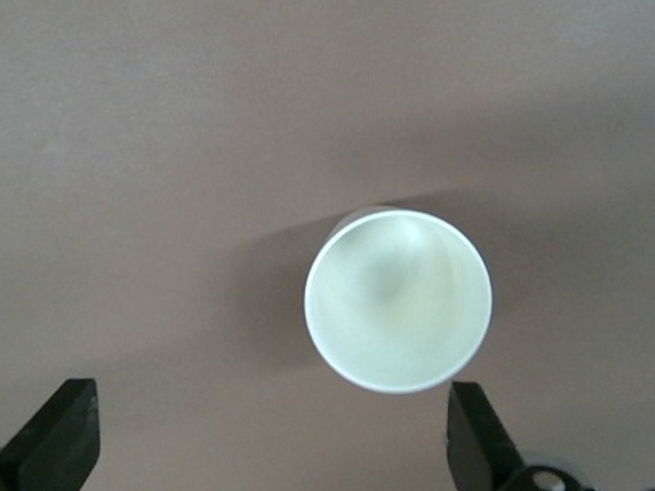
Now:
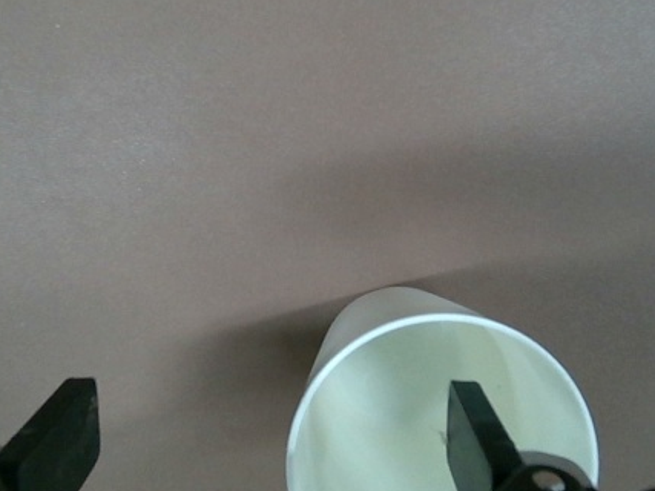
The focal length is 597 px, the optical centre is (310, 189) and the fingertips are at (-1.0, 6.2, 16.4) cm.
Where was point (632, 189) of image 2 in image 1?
[547, 138]
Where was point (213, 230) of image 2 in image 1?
[248, 166]
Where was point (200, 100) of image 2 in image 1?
[238, 72]
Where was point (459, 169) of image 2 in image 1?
[423, 123]
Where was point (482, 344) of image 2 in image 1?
[435, 243]
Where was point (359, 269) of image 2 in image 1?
[351, 193]
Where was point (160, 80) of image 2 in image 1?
[209, 58]
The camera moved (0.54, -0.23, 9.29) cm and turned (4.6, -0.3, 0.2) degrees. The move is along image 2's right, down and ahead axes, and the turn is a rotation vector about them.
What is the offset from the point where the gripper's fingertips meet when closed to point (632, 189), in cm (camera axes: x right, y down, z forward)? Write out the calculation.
Same point in image 1: (547, 138)
Lens distortion: small
Without the rotation = (547, 138) rotated by (-4.6, 0.3, -0.2) degrees = (550, 185)
Parallax in x = 550 − 632 = -82 px
Pixels from centre = 550 − 310 = 240 px
Depth = (focal length × move right − pixels from centre × move ahead) ÷ parallax = (597 × 0.54 − 240 × 9.29) ÷ (-82) = (322.38 − 2229.6) ÷ (-82) = -1907.22 ÷ (-82) = 23.3 cm
Right of the camera = (x − centre x) × depth ÷ focal length = (632 − 310) × 23.3 ÷ 597 = 12.6 cm
Down from the camera = (y − centre y) × depth ÷ focal length = (189 − 189) × 23.3 ÷ 597 = 0.0 cm
Offset = (right, down, depth) − fingertips = (12.6, 0.0, 23.3) − (-1.0, 6.2, 16.4) = (13.6, -6.2, 6.9) cm
Between the fingers? no
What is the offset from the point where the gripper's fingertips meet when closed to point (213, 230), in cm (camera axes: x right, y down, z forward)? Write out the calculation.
Same point in image 1: (248, 166)
Lens distortion: small
Without the rotation = (248, 166) rotated by (-4.6, 0.3, -0.2) degrees = (251, 214)
Parallax in x = 251 − 213 = 38 px
Pixels from centre = 251 − 310 = -59 px
Depth = (focal length × move right − pixels from centre × move ahead) ÷ parallax = (597 × 0.54 − (-59) × 9.29) ÷ 38 = (322.38 − (-548.11)) ÷ 38 = 870.49 ÷ 38 = 22.9 cm
Right of the camera = (x − centre x) × depth ÷ focal length = (213 − 310) × 22.9 ÷ 597 = -3.7 cm
Down from the camera = (y − centre y) × depth ÷ focal length = (230 − 189) × 22.9 ÷ 597 = 1.6 cm
Offset = (right, down, depth) − fingertips = (-3.7, 1.6, 22.9) − (-1.0, 6.2, 16.4) = (-2.7, -4.6, 6.5) cm
Between the fingers? no
